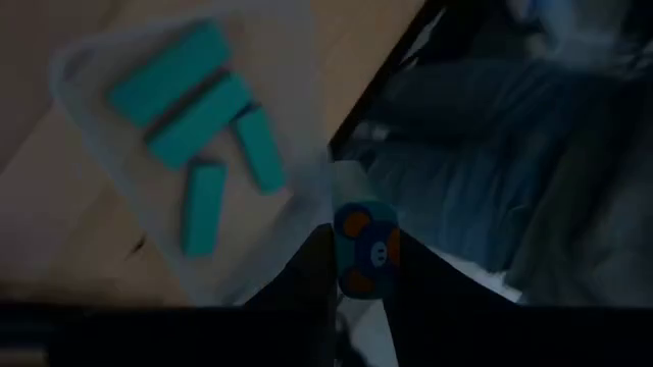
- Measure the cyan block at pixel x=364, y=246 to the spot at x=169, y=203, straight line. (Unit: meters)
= 0.203
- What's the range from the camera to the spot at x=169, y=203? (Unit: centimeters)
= 24.2
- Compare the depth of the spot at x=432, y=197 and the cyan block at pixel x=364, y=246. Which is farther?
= spot at x=432, y=197
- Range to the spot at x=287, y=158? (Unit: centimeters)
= 30.6
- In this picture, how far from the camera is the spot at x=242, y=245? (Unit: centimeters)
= 30.4
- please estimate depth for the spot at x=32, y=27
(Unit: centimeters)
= 15.9
